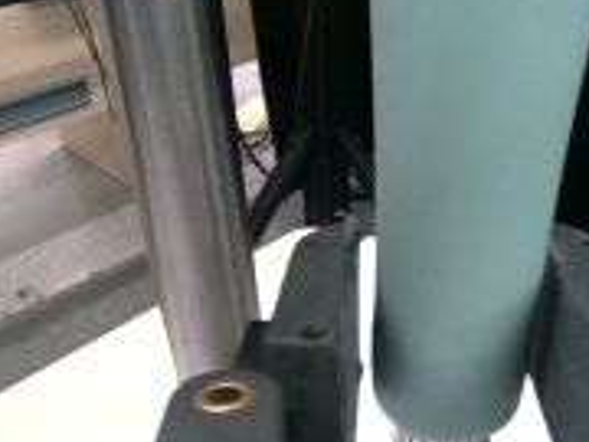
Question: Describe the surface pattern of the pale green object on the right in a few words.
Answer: Plain, with no pattern

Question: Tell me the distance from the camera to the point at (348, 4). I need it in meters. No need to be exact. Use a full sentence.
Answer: The camera's distance to the point at (348, 4) comes out to 1.3m.

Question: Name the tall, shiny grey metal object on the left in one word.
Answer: Pole

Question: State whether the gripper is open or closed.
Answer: Partly open, around an object

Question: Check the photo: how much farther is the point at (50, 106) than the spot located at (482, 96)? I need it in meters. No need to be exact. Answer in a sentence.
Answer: The point at (50, 106) is more remote from the camera than the spot located at (482, 96) by 1.4m.

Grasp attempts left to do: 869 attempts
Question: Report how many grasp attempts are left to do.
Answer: 869 attempts

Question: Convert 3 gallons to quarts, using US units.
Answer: 12 quarts

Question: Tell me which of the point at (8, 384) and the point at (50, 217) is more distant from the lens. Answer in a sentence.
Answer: Of the point at (8, 384) and the point at (50, 217), the more distant from the viewpoint is the point at (50, 217).

